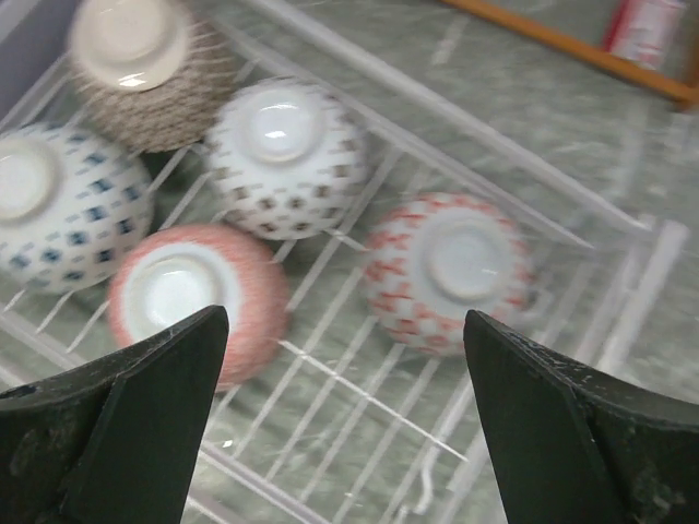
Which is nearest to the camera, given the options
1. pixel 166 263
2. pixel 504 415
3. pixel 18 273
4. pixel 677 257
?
pixel 504 415

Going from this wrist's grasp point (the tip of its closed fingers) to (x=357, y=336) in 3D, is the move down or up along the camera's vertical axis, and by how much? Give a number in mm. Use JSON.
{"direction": "down", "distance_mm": 38}

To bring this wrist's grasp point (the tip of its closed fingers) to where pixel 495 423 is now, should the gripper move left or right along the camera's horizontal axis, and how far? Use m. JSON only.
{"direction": "right", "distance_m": 0.036}

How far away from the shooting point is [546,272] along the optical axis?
0.356 metres

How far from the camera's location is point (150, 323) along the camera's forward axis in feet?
0.764

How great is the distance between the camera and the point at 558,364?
0.097 m

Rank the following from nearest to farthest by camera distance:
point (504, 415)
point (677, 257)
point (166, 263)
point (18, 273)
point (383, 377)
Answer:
point (504, 415), point (166, 263), point (18, 273), point (383, 377), point (677, 257)

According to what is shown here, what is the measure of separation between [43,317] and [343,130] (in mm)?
271

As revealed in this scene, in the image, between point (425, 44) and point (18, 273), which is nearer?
point (18, 273)

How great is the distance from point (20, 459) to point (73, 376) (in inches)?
1.07

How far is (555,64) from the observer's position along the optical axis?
0.389 meters

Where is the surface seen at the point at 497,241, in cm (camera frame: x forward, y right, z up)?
(25.4, 8.9, 1.4)

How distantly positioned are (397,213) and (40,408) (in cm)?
23.8

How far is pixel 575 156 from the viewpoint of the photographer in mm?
375

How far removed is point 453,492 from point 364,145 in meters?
0.266

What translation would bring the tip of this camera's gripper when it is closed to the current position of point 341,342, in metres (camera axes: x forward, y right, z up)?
(0.187, -0.007, -0.042)

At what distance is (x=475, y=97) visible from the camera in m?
0.379

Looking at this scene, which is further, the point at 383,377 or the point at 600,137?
the point at 600,137

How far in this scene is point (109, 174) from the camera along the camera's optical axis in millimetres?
269

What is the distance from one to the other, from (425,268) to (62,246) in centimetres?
21.7

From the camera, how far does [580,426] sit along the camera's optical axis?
70mm

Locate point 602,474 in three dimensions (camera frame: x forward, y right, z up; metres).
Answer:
(0.060, 0.036, -0.030)

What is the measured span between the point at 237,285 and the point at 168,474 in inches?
6.08

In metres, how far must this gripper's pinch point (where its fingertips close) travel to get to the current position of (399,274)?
0.116

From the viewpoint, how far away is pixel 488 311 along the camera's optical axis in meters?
0.256

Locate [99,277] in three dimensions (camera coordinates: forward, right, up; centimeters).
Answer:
(28.7, -16.8, -0.9)

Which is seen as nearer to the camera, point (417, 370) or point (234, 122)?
point (234, 122)
